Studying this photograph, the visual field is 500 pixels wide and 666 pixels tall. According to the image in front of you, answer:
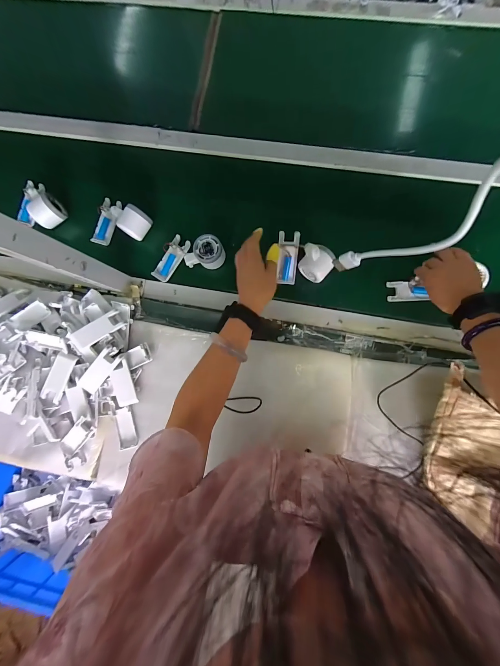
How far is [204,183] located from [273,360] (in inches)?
21.51

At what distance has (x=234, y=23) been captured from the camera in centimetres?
59.4

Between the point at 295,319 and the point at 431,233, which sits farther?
the point at 431,233

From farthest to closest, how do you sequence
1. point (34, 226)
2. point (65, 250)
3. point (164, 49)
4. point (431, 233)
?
point (164, 49) → point (431, 233) → point (34, 226) → point (65, 250)

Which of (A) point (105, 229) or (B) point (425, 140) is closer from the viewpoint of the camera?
(A) point (105, 229)

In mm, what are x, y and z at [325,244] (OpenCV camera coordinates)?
(246, -289, 835)

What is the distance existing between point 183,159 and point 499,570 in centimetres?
86.5

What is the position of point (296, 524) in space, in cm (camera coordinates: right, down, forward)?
(4.6, 18.6, 25.0)

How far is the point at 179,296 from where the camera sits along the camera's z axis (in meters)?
0.560

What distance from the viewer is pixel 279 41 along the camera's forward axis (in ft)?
2.028

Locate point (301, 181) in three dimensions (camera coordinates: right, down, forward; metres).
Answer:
(0.153, -0.452, 0.766)

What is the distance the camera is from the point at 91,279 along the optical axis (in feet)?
1.491

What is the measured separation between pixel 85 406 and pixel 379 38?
3.401 ft

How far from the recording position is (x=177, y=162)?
65.9cm

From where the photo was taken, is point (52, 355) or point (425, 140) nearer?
point (52, 355)

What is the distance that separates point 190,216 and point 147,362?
44.4 cm

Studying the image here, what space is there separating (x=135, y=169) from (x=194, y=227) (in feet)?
0.671

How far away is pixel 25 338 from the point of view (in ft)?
1.706

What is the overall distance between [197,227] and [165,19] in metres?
0.840

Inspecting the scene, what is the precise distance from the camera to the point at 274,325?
0.545 m

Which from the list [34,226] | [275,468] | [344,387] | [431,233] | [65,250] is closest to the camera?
[275,468]

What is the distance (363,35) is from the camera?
0.588 m

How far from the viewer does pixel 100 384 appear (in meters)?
0.518
